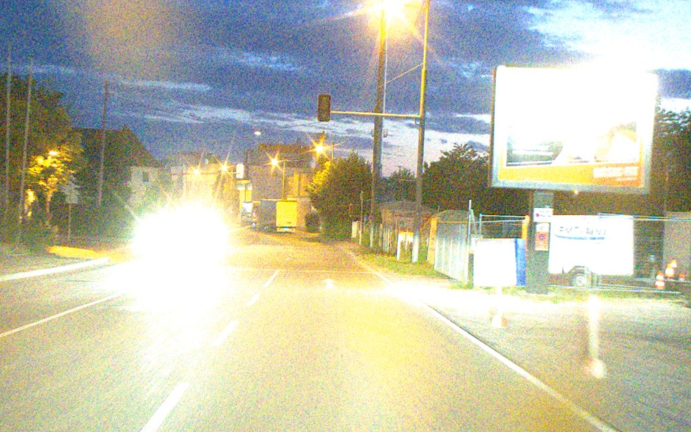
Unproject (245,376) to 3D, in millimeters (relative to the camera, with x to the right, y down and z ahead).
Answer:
(-1029, 1578, 9390)

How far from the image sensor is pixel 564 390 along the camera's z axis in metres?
9.31

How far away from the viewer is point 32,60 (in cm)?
3445

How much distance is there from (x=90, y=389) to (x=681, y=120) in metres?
40.4

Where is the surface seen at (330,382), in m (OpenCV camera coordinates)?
(-0.16, 1.60, 9.23)

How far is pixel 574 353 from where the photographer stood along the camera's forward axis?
12.3m

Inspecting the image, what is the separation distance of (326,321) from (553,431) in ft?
27.2

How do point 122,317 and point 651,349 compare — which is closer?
point 651,349

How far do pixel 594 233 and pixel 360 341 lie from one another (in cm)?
1435

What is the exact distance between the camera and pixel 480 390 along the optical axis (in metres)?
9.00

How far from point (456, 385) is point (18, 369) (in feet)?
15.1

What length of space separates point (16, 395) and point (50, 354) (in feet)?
8.98

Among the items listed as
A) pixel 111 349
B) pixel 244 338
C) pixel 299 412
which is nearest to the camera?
pixel 299 412

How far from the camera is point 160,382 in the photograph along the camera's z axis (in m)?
8.90

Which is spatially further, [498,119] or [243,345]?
[498,119]

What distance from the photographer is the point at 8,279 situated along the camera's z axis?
75.6 feet

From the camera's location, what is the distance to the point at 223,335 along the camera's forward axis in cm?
1283

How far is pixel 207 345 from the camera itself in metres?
11.7

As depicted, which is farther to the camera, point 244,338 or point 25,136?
point 25,136

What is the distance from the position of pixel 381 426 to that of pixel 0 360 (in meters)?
5.14

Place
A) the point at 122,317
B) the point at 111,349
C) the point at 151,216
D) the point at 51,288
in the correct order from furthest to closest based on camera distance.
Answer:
1. the point at 151,216
2. the point at 51,288
3. the point at 122,317
4. the point at 111,349

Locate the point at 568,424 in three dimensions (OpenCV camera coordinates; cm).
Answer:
(181, 163, 752)

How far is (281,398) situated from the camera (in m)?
8.41
